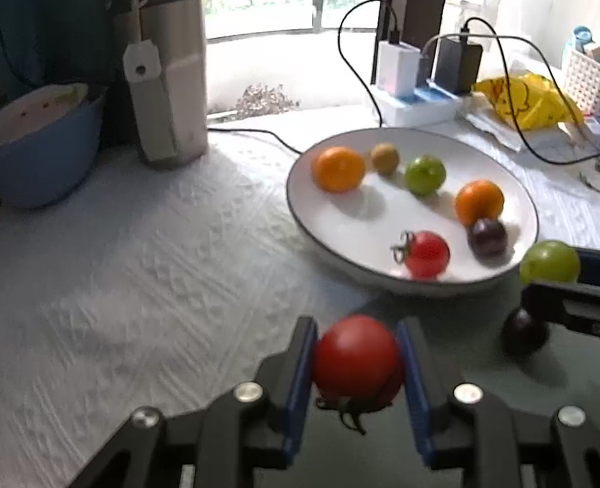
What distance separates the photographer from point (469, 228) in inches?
7.97

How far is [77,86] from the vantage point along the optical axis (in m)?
0.257

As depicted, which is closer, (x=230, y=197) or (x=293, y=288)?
(x=293, y=288)

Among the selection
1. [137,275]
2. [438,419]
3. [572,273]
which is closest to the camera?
[438,419]

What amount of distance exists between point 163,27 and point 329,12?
1.828m

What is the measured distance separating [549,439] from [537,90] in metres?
0.370

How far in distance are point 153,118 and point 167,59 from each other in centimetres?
4.8

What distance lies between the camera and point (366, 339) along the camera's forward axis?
0.102 m

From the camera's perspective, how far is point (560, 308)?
10.9 centimetres

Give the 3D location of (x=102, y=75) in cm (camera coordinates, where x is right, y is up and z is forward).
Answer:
(-19.0, 15.2, 25.5)

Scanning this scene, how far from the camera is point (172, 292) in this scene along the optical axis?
0.203 m

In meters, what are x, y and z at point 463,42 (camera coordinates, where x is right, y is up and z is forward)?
(0.178, 0.233, 0.314)

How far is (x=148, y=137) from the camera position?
0.822 ft

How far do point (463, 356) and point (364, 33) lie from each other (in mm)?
2010

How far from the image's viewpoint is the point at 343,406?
0.096 metres

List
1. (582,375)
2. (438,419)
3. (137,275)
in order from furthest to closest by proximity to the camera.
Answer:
(137,275) > (582,375) > (438,419)

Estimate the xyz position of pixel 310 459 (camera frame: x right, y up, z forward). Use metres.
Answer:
(0.001, -0.097, 0.134)

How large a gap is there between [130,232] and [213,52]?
162.3 centimetres

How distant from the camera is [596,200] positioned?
255 mm

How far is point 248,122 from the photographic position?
0.357 metres

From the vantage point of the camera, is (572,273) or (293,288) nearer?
(572,273)

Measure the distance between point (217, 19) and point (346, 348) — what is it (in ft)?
6.218

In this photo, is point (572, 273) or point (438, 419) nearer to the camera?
point (438, 419)
